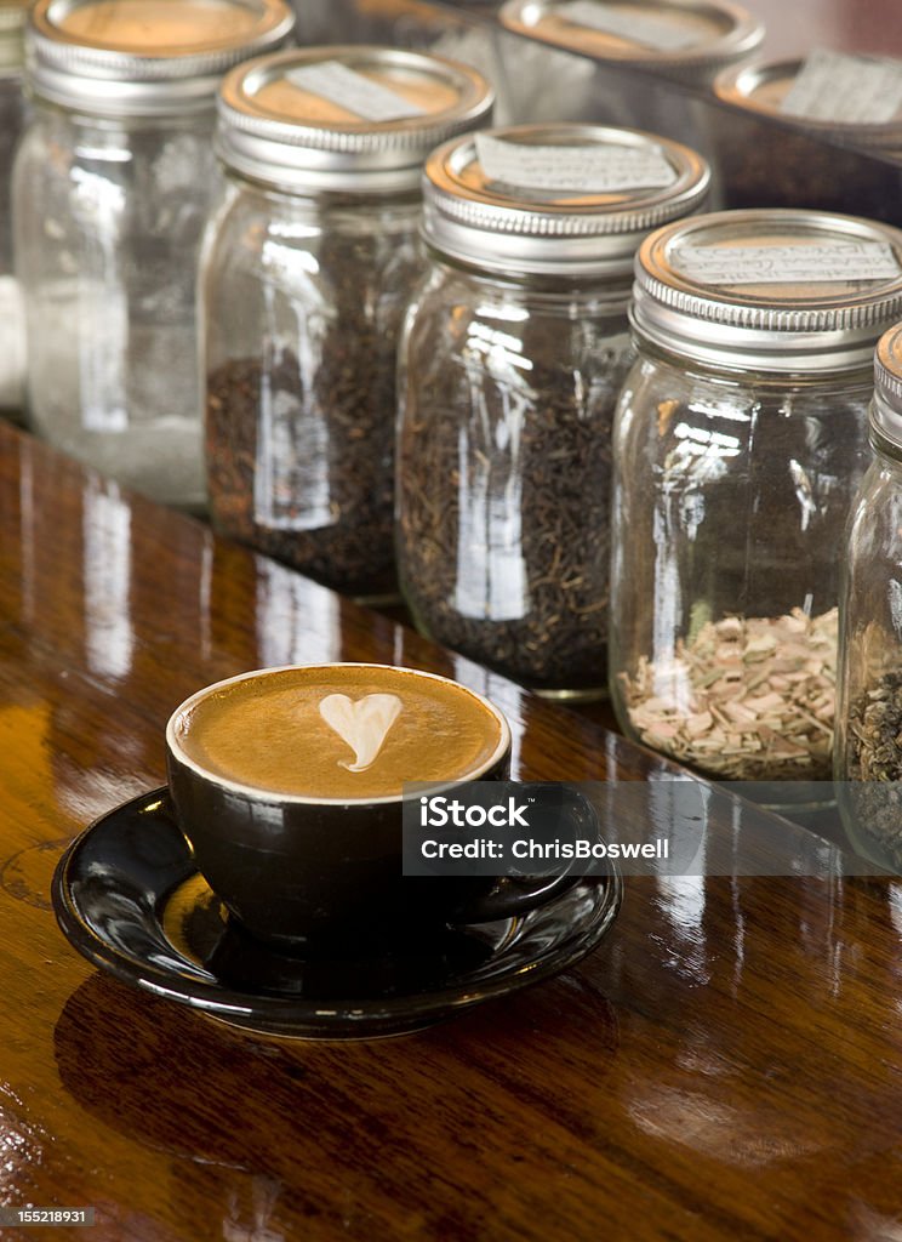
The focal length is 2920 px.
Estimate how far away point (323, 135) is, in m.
0.997
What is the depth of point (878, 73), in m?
1.048
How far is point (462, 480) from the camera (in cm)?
97.5
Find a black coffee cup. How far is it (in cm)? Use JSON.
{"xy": [330, 843], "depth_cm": 74.5}
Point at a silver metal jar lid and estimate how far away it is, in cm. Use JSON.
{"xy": [558, 195], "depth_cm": 94.9}
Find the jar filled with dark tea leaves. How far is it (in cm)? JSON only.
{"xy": [526, 388], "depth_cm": 95.2}
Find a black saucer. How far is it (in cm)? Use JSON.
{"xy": [285, 992], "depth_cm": 76.0}
